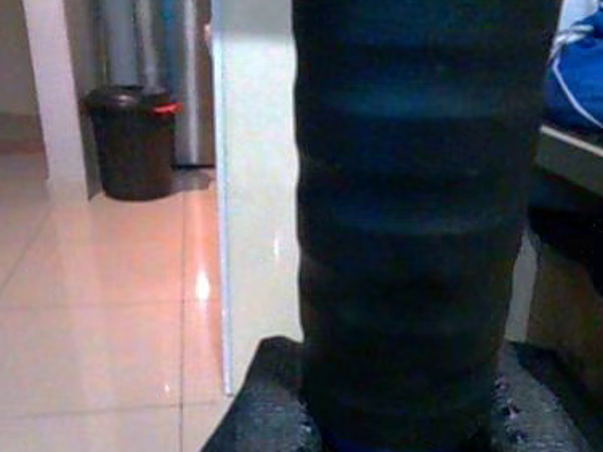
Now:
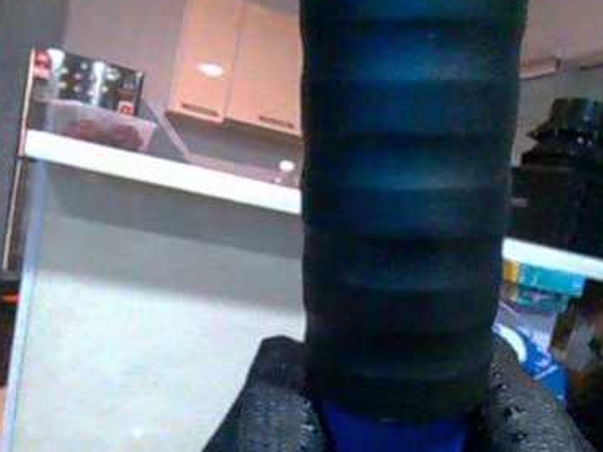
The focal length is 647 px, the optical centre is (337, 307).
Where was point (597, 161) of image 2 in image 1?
out of view
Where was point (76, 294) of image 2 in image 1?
[259, 51]
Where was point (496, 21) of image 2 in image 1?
on the gripper
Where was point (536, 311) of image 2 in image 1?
out of view
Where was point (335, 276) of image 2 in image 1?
on the gripper
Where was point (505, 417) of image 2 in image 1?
on the gripper
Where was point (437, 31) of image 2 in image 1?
on the gripper
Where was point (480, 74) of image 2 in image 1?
on the gripper
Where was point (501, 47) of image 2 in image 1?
on the gripper
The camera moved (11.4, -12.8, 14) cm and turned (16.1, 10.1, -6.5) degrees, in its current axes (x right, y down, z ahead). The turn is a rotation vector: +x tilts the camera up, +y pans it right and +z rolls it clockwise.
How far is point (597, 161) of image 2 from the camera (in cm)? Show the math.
In image 1: out of view, so can't triangulate
Estimated depth ≈ 117.1 cm
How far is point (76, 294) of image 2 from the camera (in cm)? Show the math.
In image 1: (259, 51)
Lens distortion: small
With the camera's turn undone = (259, 51) rotated by (-16.1, -10.1, 6.5) degrees = (168, 227)
Disparity in x = 168 − 76 = 92 px
Pixels from centre = 168 − 337 = -169 px
Depth = (focal length × move right − pixels from centre × move ahead) / disparity = (647 × 11.4 − (-169) × 14) / 92 = (7375.8 − (-2366)) / 92 = 9741.8 / 92 = 105.9 cm
